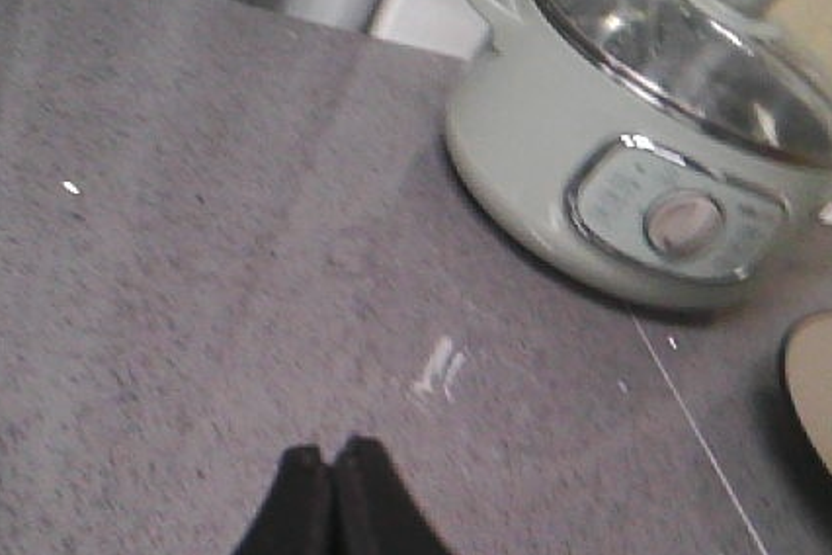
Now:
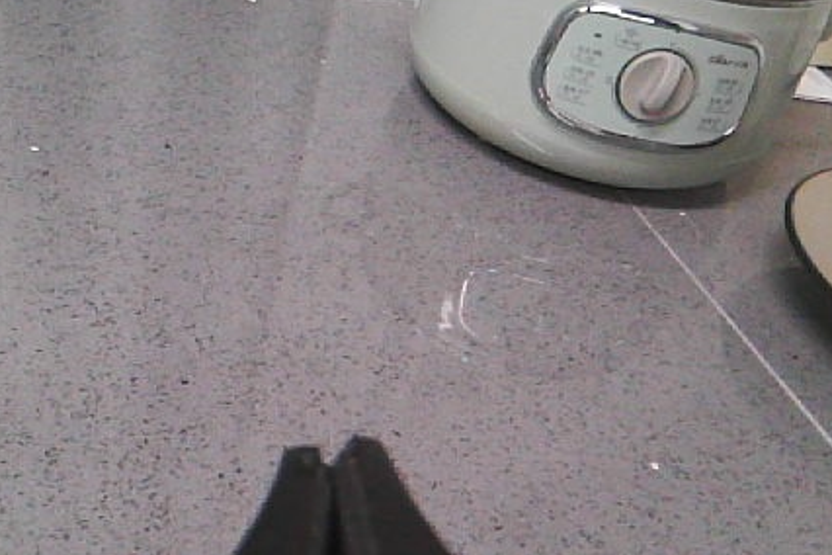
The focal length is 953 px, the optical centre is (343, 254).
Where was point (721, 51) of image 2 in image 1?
[752, 203]
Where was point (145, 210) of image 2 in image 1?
[174, 272]
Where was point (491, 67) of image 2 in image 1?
[525, 168]
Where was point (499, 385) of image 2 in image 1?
[494, 511]
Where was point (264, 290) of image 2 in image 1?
[282, 378]
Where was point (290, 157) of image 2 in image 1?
[316, 226]
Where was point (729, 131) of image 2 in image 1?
[740, 270]
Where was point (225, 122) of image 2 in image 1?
[257, 177]
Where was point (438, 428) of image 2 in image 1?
hidden
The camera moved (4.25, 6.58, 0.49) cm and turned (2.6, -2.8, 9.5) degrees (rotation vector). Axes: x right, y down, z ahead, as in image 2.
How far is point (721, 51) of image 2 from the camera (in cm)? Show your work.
Same point in image 1: (752, 203)
Lens distortion: small
Without the rotation = (752, 203) rotated by (-2.6, 2.8, -9.5) degrees = (796, 173)
Disparity in y = 173 - 51 = 122 px
Pixels from centre = 173 - 254 = -81 px
Depth = (focal length * move down - pixels from centre * move ahead) / disparity = (953 * 6.58 - (-81) * 0.49) / 122 = (6270.74 - (-39.69)) / 122 = 6310.43 / 122 = 51.7 cm
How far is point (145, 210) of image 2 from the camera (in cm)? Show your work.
Same point in image 1: (174, 272)
Lens distortion: small
Without the rotation = (174, 272) rotated by (-2.6, 2.8, -9.5) degrees = (230, 339)
Disparity in y = 339 - 210 = 129 px
Pixels from centre = 339 - 254 = 85 px
Depth = (focal length * move down - pixels from centre * move ahead) / disparity = (953 * 6.58 - 85 * 0.49) / 129 = (6270.74 - 41.65) / 129 = 6229.09 / 129 = 48.3 cm
